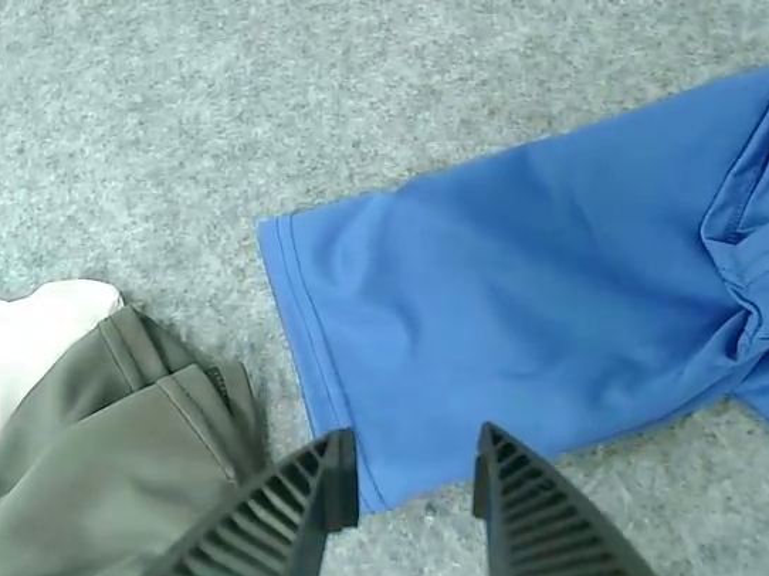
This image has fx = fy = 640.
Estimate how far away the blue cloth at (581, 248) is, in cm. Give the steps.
Real size ≈ 14.6 cm
Opposite edges: (551, 136), (631, 431)
Size in pixels = sqrt((631 - 551)^2 + (431 - 136)^2) = 306 px
Depth = focal length * real size / size in pixels = 640 * 14.6 / 306 = 30.5 cm
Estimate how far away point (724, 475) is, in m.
0.286
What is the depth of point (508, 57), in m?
0.327
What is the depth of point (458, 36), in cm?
33.2
